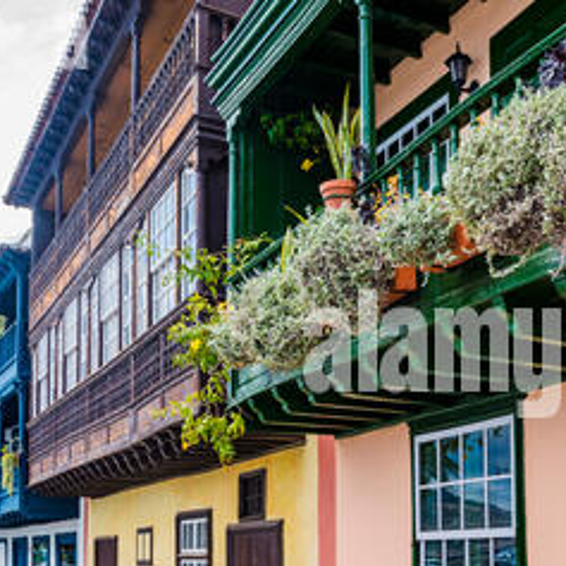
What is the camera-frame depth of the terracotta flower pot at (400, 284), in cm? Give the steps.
Edges: (407, 265), (389, 306)
Physical span across the line of sight ≈ 26.4 cm
Apparent span = sqrt((407 - 389)^2 + (306 - 265)^2) = 45 px
Focal length ≈ 1030 px
Distance from the camera = focal length * physical span / apparent span = 1030 * 26.4 / 45 = 604.3 cm
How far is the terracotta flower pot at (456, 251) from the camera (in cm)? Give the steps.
Edges: (464, 225), (425, 272)
Physical span across the line of sight ≈ 33.1 cm
Apparent span = sqrt((464 - 425)^2 + (272 - 225)^2) = 61 px
Distance from the camera = focal length * physical span / apparent span = 1030 * 33.1 / 61 = 558.9 cm
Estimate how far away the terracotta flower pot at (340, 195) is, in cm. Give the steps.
Edges: (319, 189), (356, 189)
Physical span across the line of sight ≈ 24.3 cm
Apparent span = 356 - 319 = 37 px
Distance from the camera = focal length * physical span / apparent span = 1030 * 24.3 / 37 = 676.5 cm
